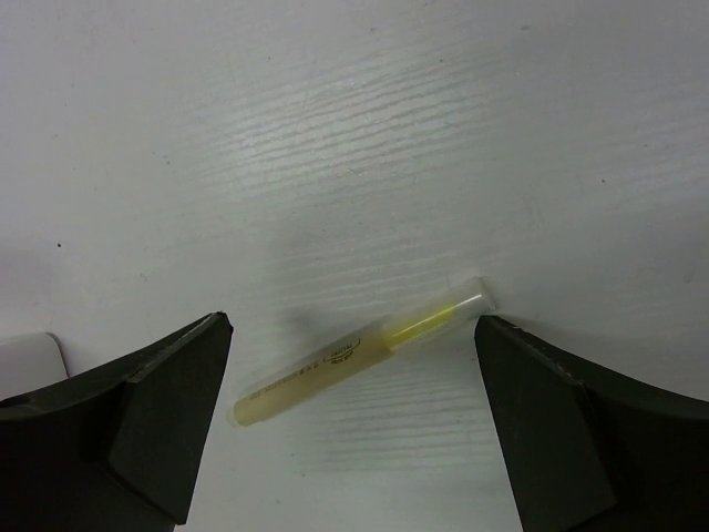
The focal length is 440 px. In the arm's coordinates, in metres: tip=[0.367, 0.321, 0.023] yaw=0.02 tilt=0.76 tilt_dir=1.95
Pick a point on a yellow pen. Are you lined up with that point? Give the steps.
Yellow pen: pixel (360, 349)
Where the gripper would land, going straight down: (364, 313)
Gap right in the image ~ -0.001 m
Gap up in the image ~ -0.014 m
Image right, in the arm's axes = (cos(yaw), sin(yaw)) = (cos(0.02), sin(0.02)) = (1.000, 0.020)
Image up, in the arm's axes = (-sin(yaw), cos(yaw)) = (-0.020, 1.000)
Move = gap right * image right + gap up * image up = -0.001 * (1.000, 0.020) + (-0.014) * (-0.020, 1.000) = (-0.001, -0.014) m
Goal = tip + move = (0.367, 0.321) + (-0.001, -0.014) = (0.366, 0.307) m
Distance to move = sqrt((-0.001)**2 + (-0.014)**2) = 0.014 m
Lined up (within 0.02 m)? 0.014 < 0.02, so yes
